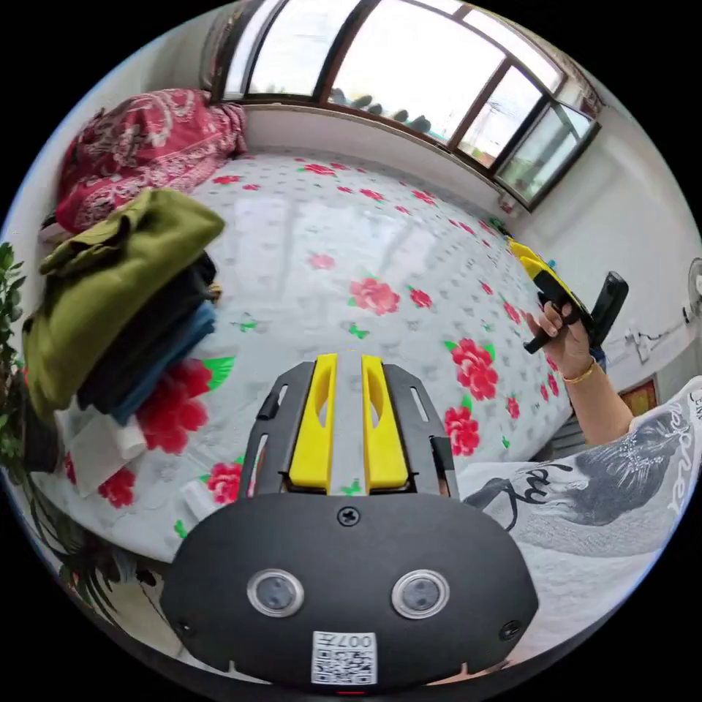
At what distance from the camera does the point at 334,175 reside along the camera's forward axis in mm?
930

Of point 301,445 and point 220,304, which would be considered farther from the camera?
point 220,304

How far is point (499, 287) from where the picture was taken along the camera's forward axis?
2.862ft

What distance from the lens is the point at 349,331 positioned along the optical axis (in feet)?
1.51

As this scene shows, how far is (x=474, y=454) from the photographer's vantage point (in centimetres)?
41.5

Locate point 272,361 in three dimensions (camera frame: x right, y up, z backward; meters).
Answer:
(-0.157, -0.012, -0.376)

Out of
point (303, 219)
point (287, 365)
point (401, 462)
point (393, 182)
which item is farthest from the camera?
point (393, 182)

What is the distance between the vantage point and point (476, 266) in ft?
2.90

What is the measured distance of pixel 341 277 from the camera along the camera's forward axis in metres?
0.53

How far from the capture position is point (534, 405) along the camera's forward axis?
571 millimetres

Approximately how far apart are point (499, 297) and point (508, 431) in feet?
2.11

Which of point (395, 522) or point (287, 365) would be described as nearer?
point (395, 522)

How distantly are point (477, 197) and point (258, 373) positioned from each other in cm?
239.5

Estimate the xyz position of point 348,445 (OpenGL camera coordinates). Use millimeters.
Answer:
(-10, -163, -350)

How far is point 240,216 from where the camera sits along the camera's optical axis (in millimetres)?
545

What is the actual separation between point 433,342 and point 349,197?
0.80 metres

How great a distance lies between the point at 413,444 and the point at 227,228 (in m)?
0.74

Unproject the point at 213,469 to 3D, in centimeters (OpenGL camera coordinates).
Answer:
(-23.1, -18.7, -26.0)

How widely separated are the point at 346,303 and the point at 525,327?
91.3cm

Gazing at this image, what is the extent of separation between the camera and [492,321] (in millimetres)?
692

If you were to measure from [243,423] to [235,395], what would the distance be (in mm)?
53

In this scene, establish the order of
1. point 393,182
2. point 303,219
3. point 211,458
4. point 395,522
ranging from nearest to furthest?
point 395,522
point 211,458
point 303,219
point 393,182

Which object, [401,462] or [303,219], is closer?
[401,462]
